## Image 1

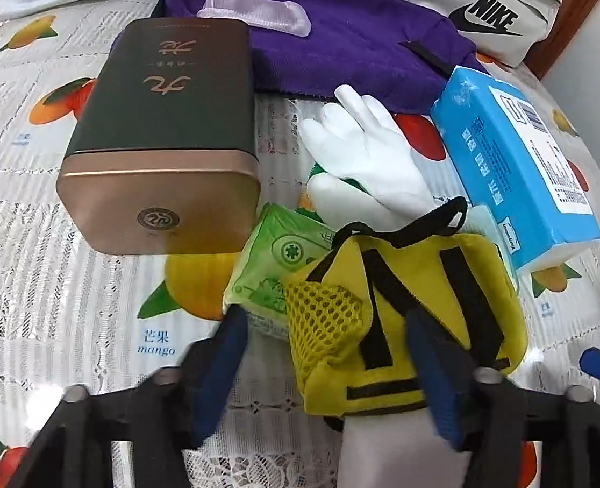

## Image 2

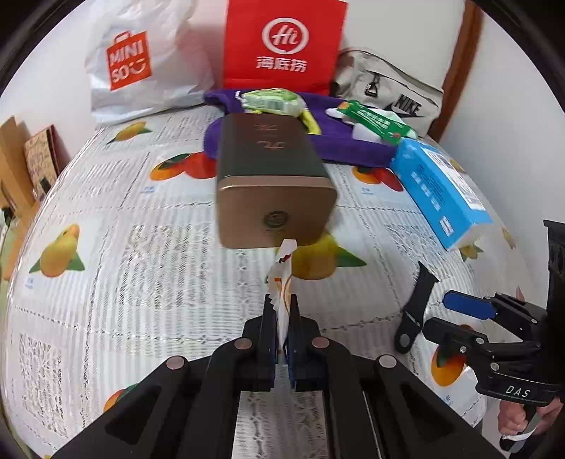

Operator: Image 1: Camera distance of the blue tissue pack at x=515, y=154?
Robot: About 6.8 inches
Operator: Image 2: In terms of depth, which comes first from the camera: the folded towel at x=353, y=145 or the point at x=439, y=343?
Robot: The point at x=439, y=343
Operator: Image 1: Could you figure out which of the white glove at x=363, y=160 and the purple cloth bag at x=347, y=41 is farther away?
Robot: The purple cloth bag
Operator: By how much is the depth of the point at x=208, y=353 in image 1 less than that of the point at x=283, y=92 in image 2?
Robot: 6.0 inches
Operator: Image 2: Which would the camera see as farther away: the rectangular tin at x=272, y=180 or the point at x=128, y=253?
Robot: The point at x=128, y=253
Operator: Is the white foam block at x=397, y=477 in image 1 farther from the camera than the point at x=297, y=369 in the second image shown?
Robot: Yep
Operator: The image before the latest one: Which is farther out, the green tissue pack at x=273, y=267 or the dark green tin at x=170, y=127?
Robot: The green tissue pack
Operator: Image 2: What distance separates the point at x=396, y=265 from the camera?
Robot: About 7.1 inches
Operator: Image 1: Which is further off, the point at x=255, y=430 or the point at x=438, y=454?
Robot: The point at x=255, y=430
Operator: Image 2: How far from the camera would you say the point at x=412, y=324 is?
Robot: About 5.8 inches
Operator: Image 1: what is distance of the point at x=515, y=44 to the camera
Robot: About 14.9 inches
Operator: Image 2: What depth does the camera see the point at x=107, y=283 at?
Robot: About 5.1 inches
